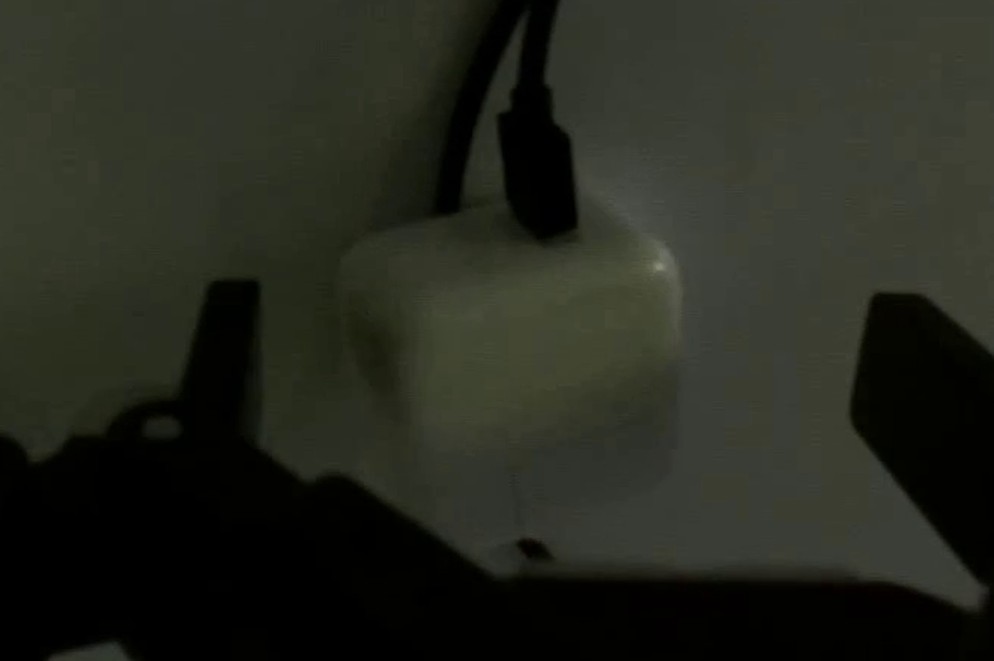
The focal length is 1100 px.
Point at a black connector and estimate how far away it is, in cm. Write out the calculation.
Location: (534, 146)
Edge pixels: (529, 88), (546, 239)
Span in the image = sqrt((546 - 529)^2 + (239 - 88)^2) = 152 px
Actual span ≈ 2.0 cm
Depth = focal length * actual span / span in the image = 1100 * 2.0 / 152 = 14.5 cm
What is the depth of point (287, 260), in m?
0.172
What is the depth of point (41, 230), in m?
0.166
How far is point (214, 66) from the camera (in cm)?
16.0
